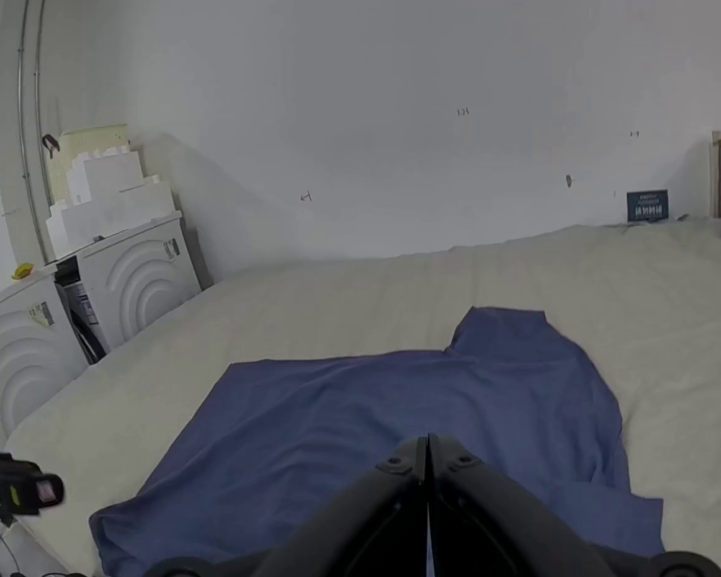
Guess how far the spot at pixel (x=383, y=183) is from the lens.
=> around 1.259 meters
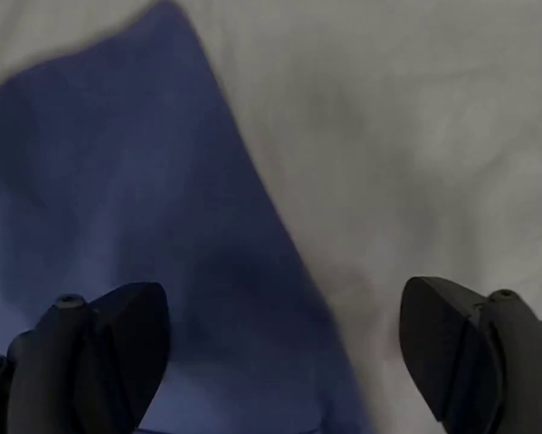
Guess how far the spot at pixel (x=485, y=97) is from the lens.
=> around 0.114 meters
